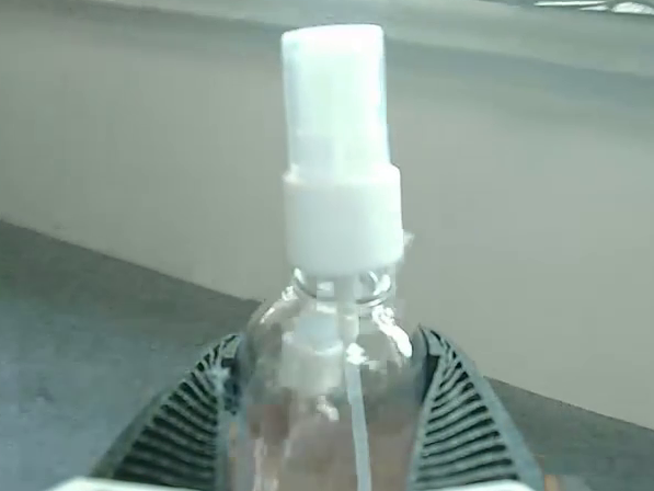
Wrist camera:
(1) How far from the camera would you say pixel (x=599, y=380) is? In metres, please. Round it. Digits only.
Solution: 0.37
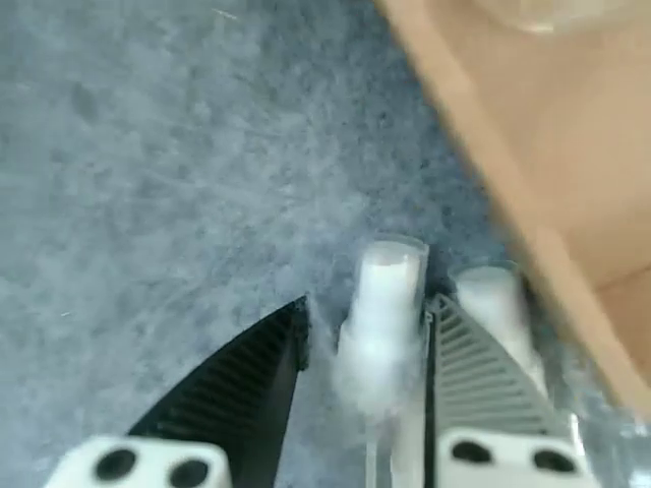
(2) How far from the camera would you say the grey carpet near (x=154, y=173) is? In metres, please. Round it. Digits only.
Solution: 0.12
